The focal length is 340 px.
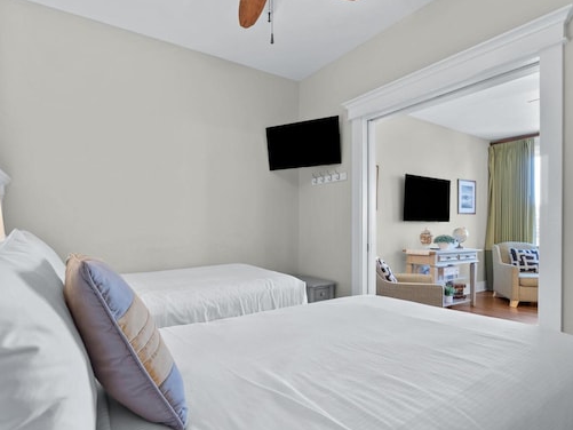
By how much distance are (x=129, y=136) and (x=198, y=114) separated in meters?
0.70

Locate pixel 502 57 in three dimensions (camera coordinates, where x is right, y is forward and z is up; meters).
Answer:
(1.32, 2.24, 0.97)

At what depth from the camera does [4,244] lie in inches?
37.8

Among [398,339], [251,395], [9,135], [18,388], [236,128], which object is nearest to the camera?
[18,388]

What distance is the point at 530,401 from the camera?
0.93 m

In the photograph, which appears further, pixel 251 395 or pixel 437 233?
pixel 437 233

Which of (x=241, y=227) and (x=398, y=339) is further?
(x=241, y=227)

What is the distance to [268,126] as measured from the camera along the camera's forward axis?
12.2 feet

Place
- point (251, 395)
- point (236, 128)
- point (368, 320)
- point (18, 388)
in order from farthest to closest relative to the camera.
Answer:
1. point (236, 128)
2. point (368, 320)
3. point (251, 395)
4. point (18, 388)

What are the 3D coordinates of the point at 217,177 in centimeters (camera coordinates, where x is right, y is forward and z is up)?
(-69, 334, 37)

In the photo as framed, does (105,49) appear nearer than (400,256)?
Yes

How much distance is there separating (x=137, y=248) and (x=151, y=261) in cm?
17

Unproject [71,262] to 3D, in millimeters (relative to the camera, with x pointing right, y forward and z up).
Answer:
(-569, 845, -126)

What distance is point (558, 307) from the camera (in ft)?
6.58

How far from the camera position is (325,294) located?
11.0 ft

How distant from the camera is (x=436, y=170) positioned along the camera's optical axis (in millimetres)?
5322

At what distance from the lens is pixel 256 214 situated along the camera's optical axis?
11.8 feet

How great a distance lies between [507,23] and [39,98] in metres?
3.27

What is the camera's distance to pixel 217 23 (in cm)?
282

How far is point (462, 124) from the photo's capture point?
208 inches

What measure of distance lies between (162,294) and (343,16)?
2522 millimetres

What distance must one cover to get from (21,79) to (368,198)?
3009mm

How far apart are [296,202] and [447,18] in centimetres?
212
